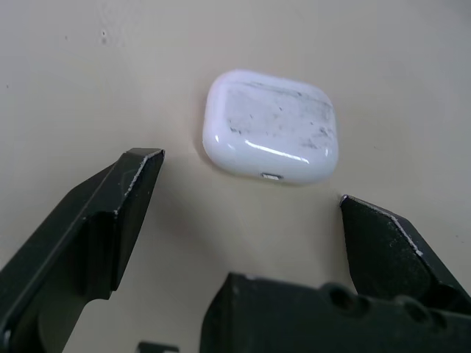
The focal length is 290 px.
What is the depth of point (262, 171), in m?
0.093
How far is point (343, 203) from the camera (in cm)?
10.3
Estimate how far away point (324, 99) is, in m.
0.102
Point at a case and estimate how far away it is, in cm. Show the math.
Pixel: (270, 124)
Edges: (204, 116), (337, 138)
Apparent size = √((337 - 204)² + (138 - 116)²) = 135 px
Real size ≈ 4.5 cm
Depth = focal length × real size / apparent size = 290 × 4.5 / 135 = 9.7 cm
